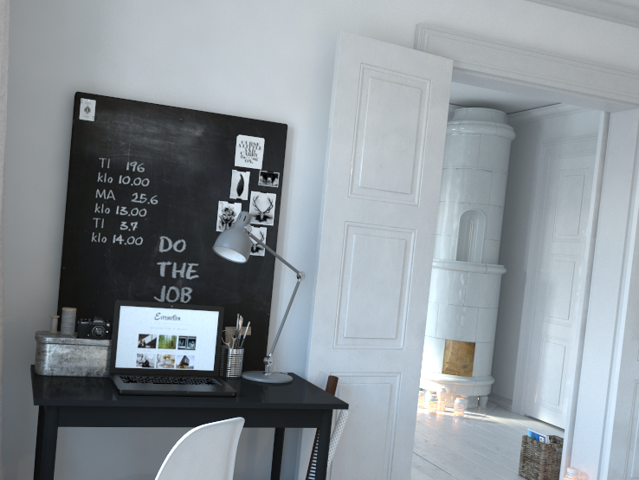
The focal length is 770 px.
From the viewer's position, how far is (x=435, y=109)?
152 inches

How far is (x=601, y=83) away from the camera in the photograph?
4.28m

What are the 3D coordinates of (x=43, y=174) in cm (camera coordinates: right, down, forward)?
(-117, -28, 327)

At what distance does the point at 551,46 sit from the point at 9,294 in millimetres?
3014

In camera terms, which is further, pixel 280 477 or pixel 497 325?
pixel 497 325

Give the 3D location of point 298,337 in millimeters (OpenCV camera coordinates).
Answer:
(-103, 474, 3712)

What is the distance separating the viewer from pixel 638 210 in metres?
4.35

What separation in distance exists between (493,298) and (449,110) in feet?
6.01

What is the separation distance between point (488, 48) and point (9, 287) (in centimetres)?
260

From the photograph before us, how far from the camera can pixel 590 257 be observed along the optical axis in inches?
184

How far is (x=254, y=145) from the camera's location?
3545 mm

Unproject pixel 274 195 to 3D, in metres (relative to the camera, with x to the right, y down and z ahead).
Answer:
(-0.21, -0.21, 3.58)

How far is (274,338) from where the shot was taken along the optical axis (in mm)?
3666

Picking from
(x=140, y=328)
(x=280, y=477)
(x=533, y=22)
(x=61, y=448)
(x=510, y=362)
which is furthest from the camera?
(x=510, y=362)

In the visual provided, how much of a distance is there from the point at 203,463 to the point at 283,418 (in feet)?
2.36

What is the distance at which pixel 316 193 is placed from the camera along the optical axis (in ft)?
12.2

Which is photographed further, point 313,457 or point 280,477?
point 280,477

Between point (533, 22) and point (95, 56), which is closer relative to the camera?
point (95, 56)

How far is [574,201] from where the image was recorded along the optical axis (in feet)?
21.7

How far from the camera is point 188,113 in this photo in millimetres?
3431

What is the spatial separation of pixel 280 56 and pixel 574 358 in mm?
2581

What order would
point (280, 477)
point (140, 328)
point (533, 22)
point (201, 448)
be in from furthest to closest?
point (533, 22) > point (280, 477) > point (140, 328) > point (201, 448)

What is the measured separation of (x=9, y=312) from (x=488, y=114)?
4.97 meters
